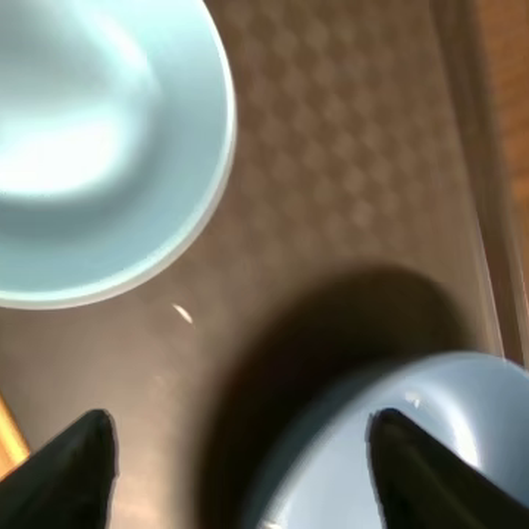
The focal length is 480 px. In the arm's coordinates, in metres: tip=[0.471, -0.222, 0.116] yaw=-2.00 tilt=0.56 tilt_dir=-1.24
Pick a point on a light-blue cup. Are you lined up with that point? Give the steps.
Light-blue cup: pixel (8, 127)
Where the gripper would land: (128, 323)
Offset right in the picture ≈ -0.044 m
Offset up in the picture ≈ 0.078 m
Picture right, in the arm's axes = (cos(yaw), sin(yaw)) = (cos(-2.00), sin(-2.00)) = (-0.416, -0.909)
Picture up, in the arm's axes = (-sin(yaw), cos(yaw)) = (0.909, -0.416)
Move = offset right * picture right + offset up * picture up = -0.044 * (-0.416, -0.909) + 0.078 * (0.909, -0.416) = (0.089, 0.008) m
Target = tip + move = (0.471, -0.222) + (0.089, 0.008) = (0.560, -0.214) m
Distance to move = sqrt(0.089^2 + 0.008^2) = 0.089 m
Lined up (within 0.02 m)? 0.089 >= 0.02, so no
